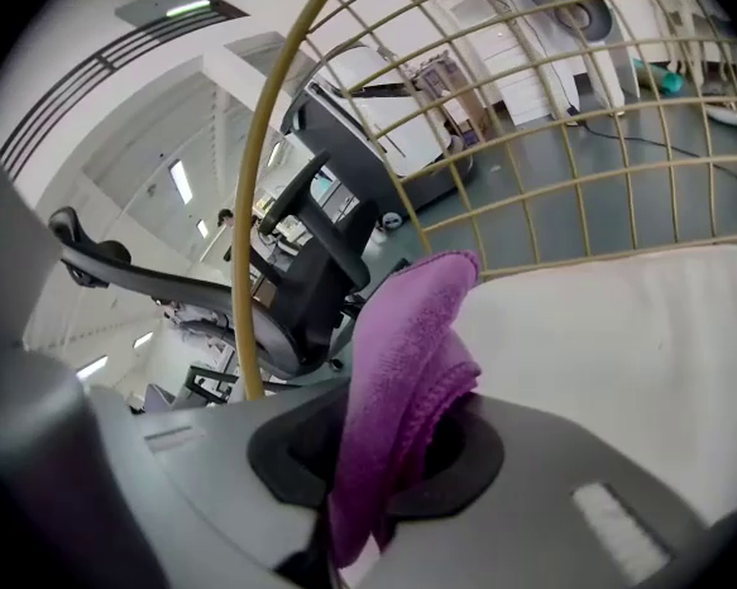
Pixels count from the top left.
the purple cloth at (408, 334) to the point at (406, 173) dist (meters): 1.13
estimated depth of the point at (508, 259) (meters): 0.56
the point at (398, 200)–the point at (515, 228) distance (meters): 0.72
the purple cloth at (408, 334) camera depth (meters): 0.07
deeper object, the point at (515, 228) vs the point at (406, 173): point at (406, 173)
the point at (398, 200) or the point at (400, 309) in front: point at (400, 309)
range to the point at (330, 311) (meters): 0.44
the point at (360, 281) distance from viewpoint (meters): 0.45
